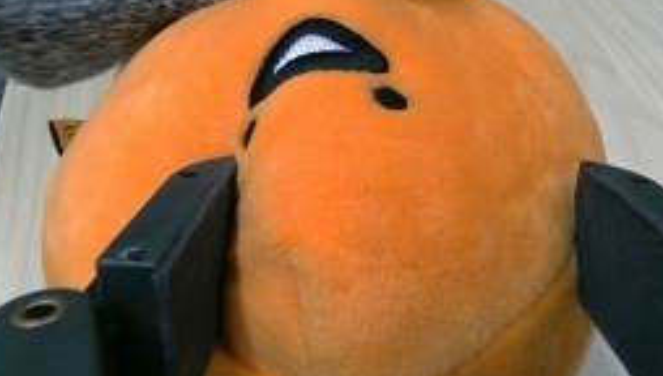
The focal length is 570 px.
pixel (x=390, y=157) depth from viewpoint:
3.2in.
range to pixel (x=599, y=210):
3.4in.
pixel (x=385, y=238) or pixel (x=494, y=35) farther away:
Pixel (x=494, y=35).
spatial distance pixel (x=494, y=35) to pixel (x=385, y=238):
2.0in.
